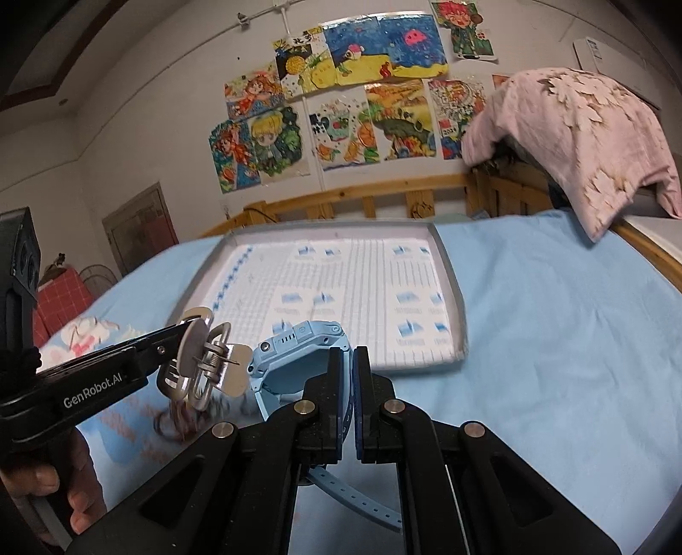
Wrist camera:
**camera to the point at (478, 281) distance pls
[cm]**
31.3 centimetres

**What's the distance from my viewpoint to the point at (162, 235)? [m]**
1.452 metres

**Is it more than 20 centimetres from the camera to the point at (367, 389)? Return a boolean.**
False

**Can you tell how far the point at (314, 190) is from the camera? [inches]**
45.9 inches

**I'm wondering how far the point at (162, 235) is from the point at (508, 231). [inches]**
73.7 inches

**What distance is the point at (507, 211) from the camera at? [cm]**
81.7 centimetres

